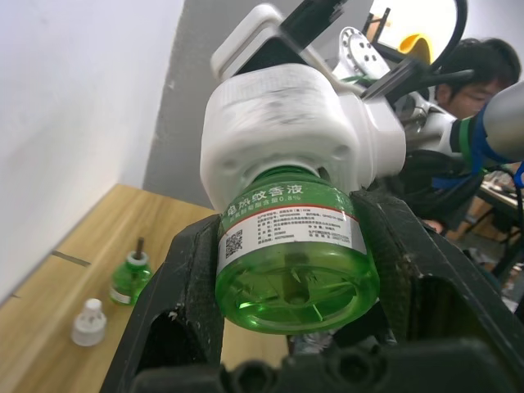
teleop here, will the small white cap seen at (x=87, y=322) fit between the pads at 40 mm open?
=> Yes.
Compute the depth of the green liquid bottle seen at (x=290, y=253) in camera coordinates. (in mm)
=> Depth: 72 mm.
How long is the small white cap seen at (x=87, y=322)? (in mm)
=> around 43 mm
